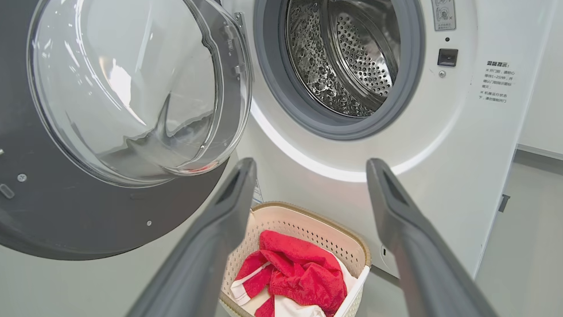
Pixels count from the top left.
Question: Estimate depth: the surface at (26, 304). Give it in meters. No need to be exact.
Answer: ~0.64 m

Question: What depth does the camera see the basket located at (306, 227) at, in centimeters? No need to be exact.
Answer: ~58 cm

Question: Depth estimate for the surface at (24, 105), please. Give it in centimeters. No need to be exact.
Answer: ~25 cm

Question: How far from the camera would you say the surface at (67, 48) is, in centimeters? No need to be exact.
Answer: ~27 cm

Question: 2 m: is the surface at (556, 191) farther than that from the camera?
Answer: no

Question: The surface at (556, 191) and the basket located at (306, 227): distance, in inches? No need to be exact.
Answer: ~29 in

